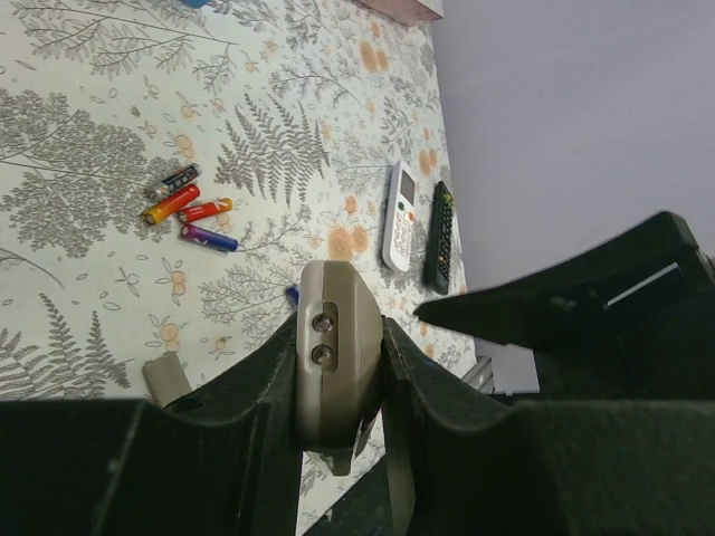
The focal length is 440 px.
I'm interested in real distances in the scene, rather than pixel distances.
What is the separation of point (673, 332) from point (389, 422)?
0.140 meters

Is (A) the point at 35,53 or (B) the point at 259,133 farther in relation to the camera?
(B) the point at 259,133

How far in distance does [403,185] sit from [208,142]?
0.935 ft

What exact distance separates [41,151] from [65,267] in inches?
2.47

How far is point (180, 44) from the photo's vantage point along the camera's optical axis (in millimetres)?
311

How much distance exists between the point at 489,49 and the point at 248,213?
61.2cm

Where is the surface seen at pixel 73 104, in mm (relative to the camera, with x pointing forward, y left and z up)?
(246, 157, 95)

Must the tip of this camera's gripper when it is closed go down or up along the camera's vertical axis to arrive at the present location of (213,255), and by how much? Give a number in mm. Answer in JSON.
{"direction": "up", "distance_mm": 30}

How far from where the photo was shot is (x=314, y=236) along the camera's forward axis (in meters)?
0.421

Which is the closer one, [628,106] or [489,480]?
[489,480]

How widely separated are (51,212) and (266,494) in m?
0.227

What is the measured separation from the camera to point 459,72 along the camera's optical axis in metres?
0.778

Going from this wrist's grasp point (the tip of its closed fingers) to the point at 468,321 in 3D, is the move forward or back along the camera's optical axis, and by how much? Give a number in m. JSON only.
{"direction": "forward", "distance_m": 0.078}

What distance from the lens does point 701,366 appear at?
0.161 metres

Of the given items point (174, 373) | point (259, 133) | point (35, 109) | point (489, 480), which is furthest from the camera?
point (259, 133)

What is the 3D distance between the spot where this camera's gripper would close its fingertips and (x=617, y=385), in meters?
0.117

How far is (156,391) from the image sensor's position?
0.267m

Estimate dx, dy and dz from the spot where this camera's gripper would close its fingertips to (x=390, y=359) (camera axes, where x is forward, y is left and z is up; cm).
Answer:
(-4.6, -1.1, -0.3)

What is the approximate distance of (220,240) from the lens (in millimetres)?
313

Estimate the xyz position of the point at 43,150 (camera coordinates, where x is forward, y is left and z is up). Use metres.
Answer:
(0.231, 0.163, 0.065)

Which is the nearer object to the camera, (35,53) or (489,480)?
(489,480)

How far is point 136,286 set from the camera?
26.7 centimetres

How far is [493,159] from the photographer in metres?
0.765

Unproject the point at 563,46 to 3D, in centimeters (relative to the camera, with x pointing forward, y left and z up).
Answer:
(68.9, -34.2, 35.9)

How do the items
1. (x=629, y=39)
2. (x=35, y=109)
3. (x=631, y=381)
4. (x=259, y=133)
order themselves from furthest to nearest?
(x=629, y=39) > (x=259, y=133) > (x=35, y=109) > (x=631, y=381)

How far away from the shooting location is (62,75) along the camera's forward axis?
242mm

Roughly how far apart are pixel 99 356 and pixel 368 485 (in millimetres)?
314
